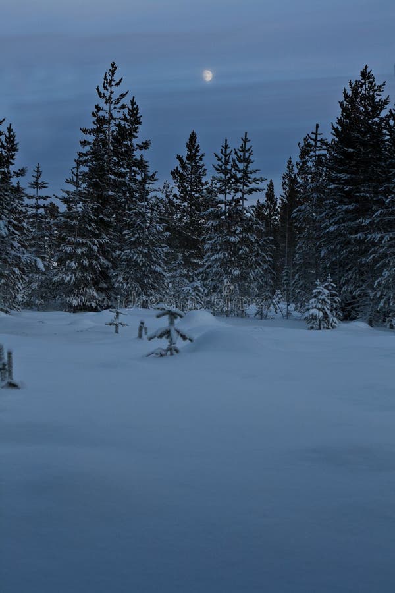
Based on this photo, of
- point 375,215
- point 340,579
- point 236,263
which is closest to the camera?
point 340,579

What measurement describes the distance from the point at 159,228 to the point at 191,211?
31.3ft

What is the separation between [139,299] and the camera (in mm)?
31281

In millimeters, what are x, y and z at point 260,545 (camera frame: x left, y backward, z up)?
(-409, -2914, -1617)

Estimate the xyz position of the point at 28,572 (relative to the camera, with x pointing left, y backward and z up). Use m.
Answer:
(0.98, -2.60, -1.60)

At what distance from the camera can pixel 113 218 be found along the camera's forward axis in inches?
1329

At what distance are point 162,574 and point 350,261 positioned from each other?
25.8m

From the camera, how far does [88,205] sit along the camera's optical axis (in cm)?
2959

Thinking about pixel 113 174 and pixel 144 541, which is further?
pixel 113 174

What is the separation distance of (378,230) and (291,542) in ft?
80.4

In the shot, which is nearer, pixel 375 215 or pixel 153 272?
pixel 375 215

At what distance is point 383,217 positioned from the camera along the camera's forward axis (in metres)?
23.5

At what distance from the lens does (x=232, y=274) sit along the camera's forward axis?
30.6m

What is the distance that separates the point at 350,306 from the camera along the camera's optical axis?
88.1ft

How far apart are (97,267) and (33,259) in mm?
7496

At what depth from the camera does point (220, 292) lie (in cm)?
3148

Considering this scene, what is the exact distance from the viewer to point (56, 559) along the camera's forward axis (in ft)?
8.94

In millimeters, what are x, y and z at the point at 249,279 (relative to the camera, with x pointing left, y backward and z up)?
(-3717, -31812, 1239)

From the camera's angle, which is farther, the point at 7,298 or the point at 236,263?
the point at 236,263

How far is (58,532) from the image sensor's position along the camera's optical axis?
10.0 feet

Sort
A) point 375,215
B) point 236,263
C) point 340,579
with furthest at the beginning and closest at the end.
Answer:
point 236,263 > point 375,215 > point 340,579

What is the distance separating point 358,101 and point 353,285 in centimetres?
1548

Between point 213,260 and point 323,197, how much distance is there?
27.8 feet
